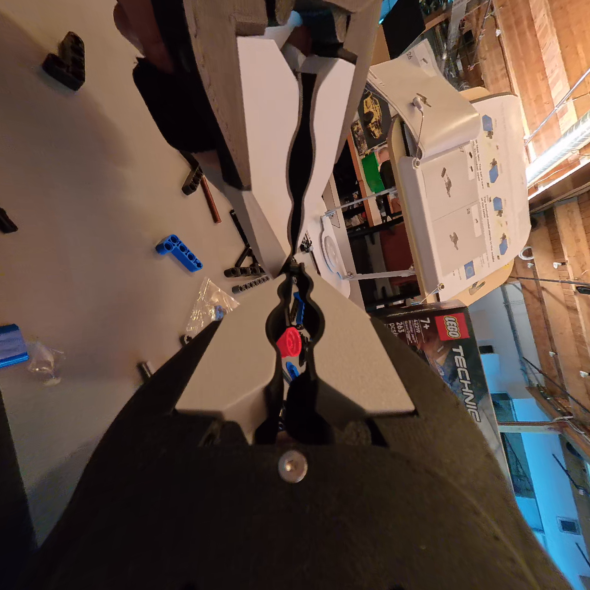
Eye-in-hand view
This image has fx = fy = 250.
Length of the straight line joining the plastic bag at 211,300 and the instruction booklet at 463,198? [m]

From the plastic bag at 211,300 to the instruction booklet at 463,198 it is 0.432 m.

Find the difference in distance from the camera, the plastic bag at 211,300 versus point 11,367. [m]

The depth of the plastic bag at 211,300 exceeds that of point 11,367 by 0.099 m.

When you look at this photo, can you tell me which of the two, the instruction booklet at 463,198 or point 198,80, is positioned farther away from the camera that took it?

Of the pair the instruction booklet at 463,198 and point 198,80, the one farther out is the instruction booklet at 463,198.

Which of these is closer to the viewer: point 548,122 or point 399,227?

Of the two, point 548,122 and point 399,227, the one nearest the camera is point 399,227.

